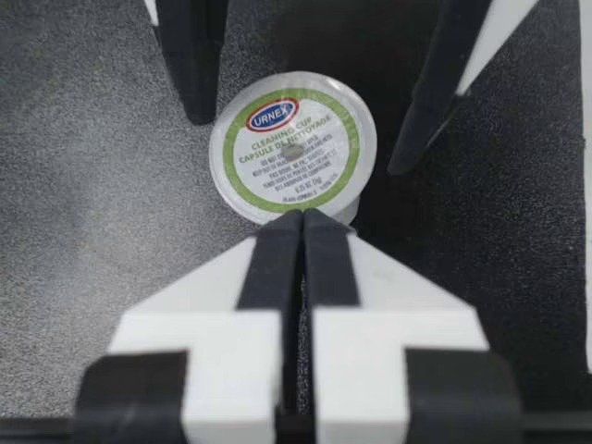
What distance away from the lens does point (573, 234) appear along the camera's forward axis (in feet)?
0.64

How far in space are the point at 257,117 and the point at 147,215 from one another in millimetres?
63

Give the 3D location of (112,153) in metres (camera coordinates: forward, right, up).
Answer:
(0.224, -0.069, 0.030)

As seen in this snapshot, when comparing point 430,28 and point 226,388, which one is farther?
point 430,28

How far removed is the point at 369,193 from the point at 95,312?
0.343 ft

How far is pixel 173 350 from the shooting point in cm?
6.5

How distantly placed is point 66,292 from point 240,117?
91 millimetres

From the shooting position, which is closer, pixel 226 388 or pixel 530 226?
pixel 226 388

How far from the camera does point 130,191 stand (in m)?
0.22

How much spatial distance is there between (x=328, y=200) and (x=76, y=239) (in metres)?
0.10

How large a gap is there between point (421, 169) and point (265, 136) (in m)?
0.06

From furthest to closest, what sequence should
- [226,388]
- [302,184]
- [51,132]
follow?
1. [51,132]
2. [302,184]
3. [226,388]

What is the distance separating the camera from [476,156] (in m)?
0.21

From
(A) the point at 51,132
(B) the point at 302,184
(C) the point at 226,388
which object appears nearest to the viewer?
(C) the point at 226,388

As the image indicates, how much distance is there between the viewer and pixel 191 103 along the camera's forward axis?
15.9cm

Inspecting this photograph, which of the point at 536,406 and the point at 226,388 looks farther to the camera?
the point at 536,406

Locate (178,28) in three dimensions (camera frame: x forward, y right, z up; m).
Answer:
(0.139, -0.027, 0.048)

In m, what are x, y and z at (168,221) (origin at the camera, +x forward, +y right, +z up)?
(0.213, -0.045, 0.003)

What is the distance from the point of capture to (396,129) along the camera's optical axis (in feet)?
0.70

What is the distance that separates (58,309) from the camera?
8.19 inches

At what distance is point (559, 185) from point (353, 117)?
0.08m

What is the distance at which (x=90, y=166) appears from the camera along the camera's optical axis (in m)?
0.22

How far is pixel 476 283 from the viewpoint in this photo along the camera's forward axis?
0.636ft
